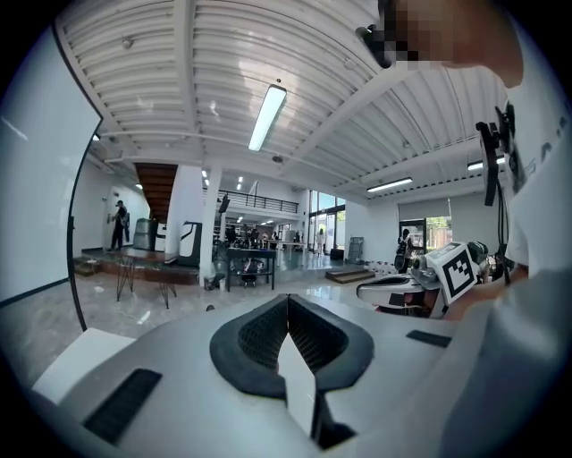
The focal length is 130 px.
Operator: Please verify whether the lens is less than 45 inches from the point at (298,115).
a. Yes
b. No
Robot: b. No
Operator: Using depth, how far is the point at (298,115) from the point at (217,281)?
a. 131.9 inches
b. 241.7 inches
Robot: a. 131.9 inches
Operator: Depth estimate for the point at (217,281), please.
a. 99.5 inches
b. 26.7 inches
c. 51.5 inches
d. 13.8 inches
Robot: a. 99.5 inches
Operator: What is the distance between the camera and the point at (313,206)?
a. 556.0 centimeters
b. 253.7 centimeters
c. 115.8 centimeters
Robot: a. 556.0 centimeters
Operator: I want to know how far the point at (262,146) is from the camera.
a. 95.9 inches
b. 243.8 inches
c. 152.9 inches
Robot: a. 95.9 inches
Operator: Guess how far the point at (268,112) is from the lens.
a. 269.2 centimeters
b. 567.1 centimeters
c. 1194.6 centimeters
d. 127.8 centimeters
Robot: d. 127.8 centimeters
